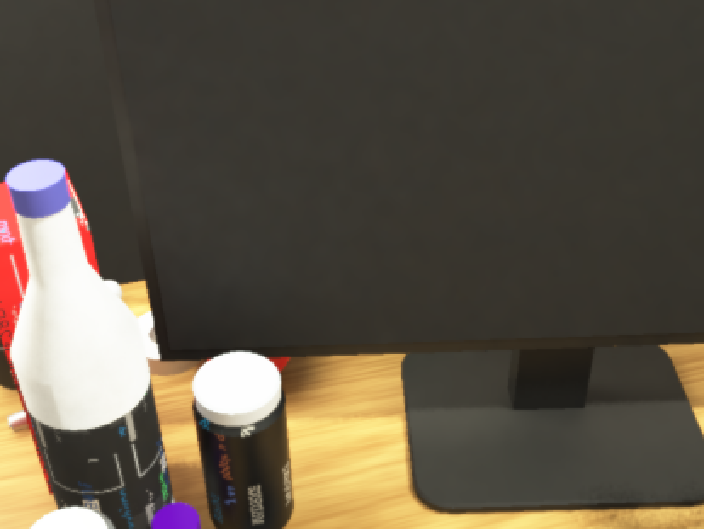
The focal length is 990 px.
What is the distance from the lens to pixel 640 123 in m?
0.609

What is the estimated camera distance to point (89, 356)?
1.802ft

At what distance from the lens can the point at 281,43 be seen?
56.8 centimetres

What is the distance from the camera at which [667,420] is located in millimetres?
761

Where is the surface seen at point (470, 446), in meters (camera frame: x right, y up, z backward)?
(0.088, -0.136, -0.743)

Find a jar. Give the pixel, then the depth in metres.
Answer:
(244, 446), 0.624 metres

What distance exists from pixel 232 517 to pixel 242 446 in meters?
0.073

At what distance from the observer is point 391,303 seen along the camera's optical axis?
0.690m

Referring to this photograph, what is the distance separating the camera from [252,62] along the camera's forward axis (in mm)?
575

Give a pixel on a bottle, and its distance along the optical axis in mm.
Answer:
[85,375], 551 mm

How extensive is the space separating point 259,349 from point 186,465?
11.2 cm

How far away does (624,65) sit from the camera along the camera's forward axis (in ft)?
1.920

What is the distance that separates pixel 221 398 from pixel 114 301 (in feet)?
0.320

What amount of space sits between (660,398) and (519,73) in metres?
0.323

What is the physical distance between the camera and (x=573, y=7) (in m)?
0.562

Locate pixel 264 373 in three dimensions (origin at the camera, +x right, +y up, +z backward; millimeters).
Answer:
(-56, -70, -634)
